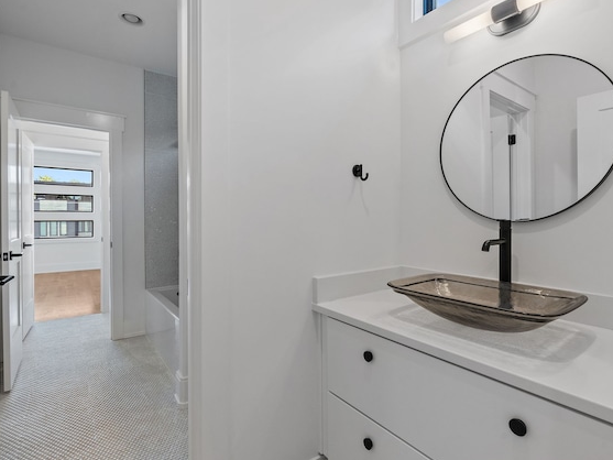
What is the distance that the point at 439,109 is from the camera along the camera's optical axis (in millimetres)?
1587

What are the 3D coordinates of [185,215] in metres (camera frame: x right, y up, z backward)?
(-0.58, 0.07, -1.57)

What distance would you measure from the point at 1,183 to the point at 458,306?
2791mm

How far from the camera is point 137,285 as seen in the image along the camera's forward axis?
3.26 m

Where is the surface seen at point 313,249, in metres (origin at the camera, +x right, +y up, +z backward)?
(0.03, -0.08, -1.40)

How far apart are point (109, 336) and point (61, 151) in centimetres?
525

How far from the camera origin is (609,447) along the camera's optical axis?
0.66 metres

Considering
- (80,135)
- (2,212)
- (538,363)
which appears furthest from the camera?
(80,135)

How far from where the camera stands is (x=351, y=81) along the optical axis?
1516 mm

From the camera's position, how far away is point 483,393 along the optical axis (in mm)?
861

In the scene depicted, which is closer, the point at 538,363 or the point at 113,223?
the point at 538,363

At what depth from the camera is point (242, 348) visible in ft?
4.02

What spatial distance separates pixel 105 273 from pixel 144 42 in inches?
106

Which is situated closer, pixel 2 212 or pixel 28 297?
pixel 2 212

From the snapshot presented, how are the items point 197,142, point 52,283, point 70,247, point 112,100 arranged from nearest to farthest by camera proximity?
point 197,142, point 112,100, point 52,283, point 70,247

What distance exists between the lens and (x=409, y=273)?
171 centimetres

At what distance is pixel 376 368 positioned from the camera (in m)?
1.16

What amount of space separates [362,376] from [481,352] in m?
0.46

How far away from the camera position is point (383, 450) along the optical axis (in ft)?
3.71

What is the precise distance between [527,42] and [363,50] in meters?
0.68

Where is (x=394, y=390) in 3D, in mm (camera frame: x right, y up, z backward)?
(302, -548, -1098)

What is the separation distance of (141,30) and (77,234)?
617cm

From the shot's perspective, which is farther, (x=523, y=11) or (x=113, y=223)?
(x=113, y=223)
